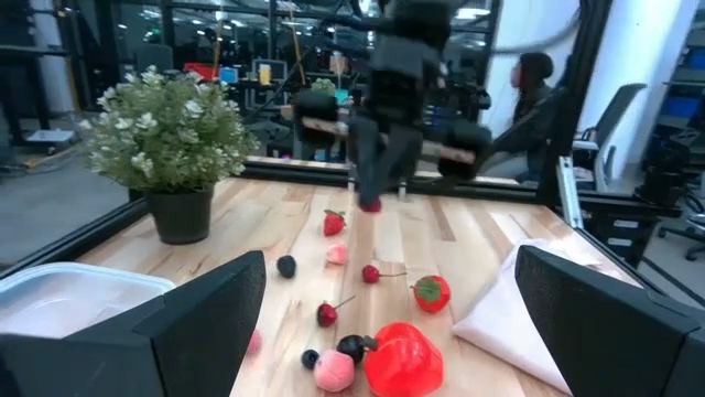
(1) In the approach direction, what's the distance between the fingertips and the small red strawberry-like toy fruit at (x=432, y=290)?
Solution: 24.3cm
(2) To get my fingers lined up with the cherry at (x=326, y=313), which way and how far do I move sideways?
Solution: left: 4.1cm
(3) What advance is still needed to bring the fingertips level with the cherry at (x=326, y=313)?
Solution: 20.8cm
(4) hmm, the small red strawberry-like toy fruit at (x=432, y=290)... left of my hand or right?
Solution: right
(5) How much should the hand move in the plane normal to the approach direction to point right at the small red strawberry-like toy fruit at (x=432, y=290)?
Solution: right: 7.4cm and down: 17.3cm
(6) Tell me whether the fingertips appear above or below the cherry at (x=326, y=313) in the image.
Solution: above
